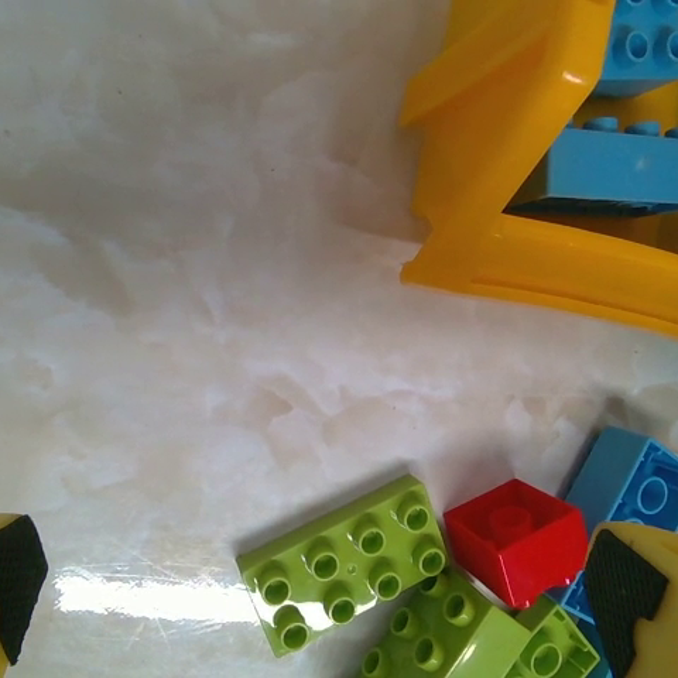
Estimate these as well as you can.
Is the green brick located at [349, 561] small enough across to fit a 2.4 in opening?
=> yes
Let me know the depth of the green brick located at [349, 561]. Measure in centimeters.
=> 17 cm
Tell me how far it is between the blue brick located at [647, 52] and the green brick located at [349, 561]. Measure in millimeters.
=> 180 mm
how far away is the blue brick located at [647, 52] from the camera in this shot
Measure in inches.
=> 7 in
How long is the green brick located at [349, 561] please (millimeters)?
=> 61 mm
